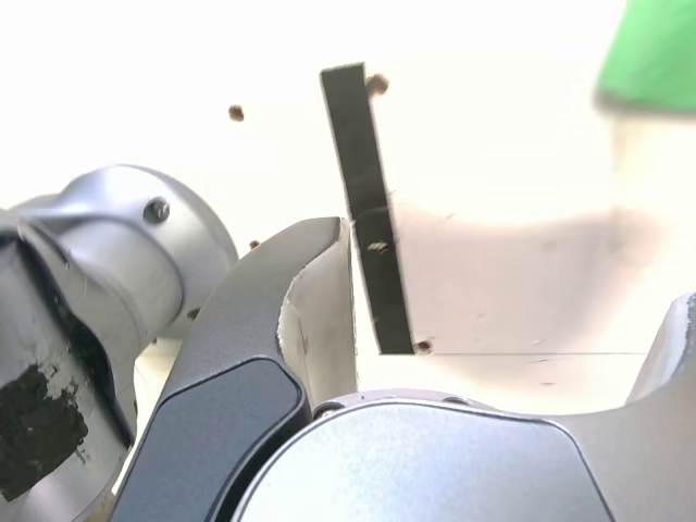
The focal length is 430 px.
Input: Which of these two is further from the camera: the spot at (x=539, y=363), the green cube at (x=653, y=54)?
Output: Checking the spot at (x=539, y=363) against the green cube at (x=653, y=54), the farther from the camera turns out to be the spot at (x=539, y=363).
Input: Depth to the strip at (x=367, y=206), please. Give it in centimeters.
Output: Measured from the camera, the strip at (x=367, y=206) is 19.6 centimeters away.
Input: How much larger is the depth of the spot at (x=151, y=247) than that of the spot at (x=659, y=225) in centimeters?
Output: The depth gap between the spot at (x=659, y=225) and the farther spot at (x=151, y=247) is 2.6 centimeters.
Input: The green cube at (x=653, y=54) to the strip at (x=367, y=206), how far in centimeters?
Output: The distance of the green cube at (x=653, y=54) from the strip at (x=367, y=206) is about 11.8 centimeters.
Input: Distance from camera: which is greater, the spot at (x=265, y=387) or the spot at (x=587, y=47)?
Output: For the spot at (x=265, y=387) versus the spot at (x=587, y=47), the deeper object is the spot at (x=587, y=47).
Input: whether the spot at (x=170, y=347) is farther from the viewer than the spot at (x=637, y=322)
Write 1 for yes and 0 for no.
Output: 1
